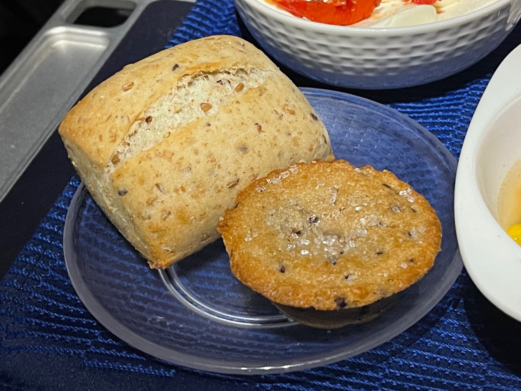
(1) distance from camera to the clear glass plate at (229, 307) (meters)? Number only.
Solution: 0.304
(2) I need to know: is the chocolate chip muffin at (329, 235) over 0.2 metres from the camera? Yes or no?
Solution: Yes.
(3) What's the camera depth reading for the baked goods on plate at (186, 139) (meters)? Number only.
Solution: 0.299
